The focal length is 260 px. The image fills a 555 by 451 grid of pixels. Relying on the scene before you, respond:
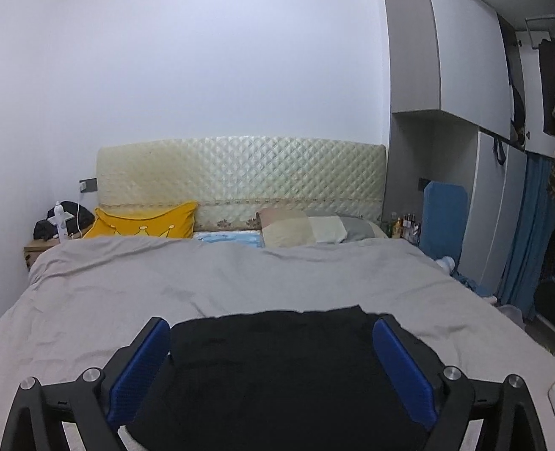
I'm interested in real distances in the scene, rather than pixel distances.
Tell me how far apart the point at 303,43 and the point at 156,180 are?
1200 millimetres

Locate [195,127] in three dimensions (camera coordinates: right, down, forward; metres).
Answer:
(-0.464, -0.570, 1.369)

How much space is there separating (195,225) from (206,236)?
0.157 metres

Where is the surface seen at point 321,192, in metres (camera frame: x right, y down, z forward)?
(0.257, -0.195, 1.487)

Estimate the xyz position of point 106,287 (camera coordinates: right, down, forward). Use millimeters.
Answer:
(-606, 209, 756)

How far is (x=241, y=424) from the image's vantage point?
26.4cm

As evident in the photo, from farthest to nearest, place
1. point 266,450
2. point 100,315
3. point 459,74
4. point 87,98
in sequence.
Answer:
1. point 87,98
2. point 459,74
3. point 100,315
4. point 266,450

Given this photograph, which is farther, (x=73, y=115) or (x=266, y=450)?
(x=73, y=115)

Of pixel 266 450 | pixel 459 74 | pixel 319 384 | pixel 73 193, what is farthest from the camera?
pixel 73 193

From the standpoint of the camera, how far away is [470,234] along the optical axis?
1271 mm

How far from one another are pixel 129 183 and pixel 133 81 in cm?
64.4

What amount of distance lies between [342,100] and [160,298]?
1450mm

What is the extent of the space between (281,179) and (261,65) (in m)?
0.706

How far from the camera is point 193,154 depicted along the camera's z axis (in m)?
1.343

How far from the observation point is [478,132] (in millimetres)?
1093

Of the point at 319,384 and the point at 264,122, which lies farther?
the point at 264,122

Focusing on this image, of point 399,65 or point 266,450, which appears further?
point 399,65

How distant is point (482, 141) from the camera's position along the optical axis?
43.17 inches

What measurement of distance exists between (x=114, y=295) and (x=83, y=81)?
1448mm

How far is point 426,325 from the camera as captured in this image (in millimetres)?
621

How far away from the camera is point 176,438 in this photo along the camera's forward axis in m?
0.233

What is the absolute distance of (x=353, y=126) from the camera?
1501mm

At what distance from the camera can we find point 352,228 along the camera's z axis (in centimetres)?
128.4
